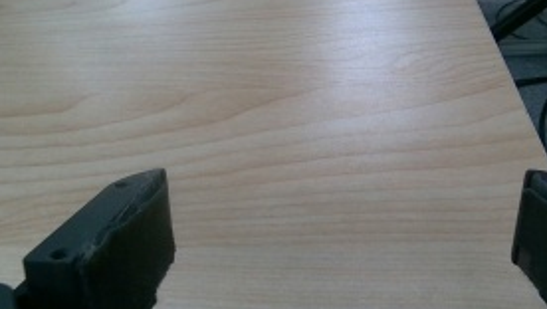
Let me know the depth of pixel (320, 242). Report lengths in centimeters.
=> 14.3 centimeters
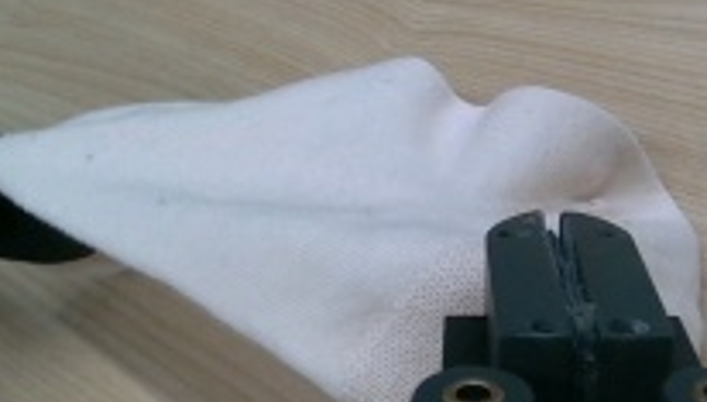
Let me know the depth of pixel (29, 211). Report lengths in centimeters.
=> 17.1 centimeters
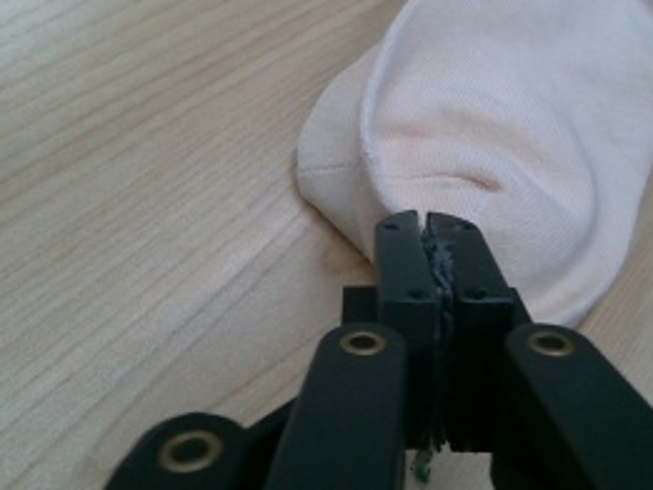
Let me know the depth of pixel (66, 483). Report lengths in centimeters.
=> 9.6 centimeters
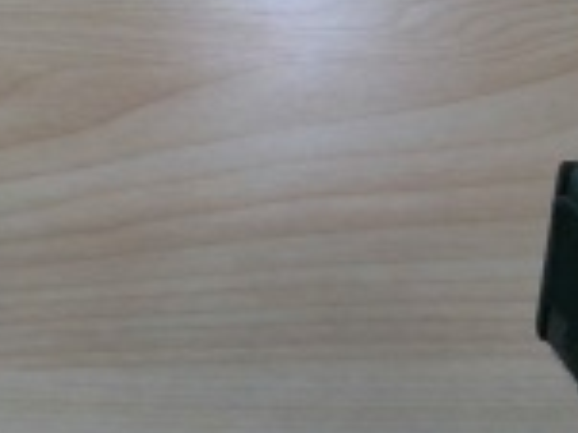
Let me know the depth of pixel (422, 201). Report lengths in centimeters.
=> 18.7 centimeters
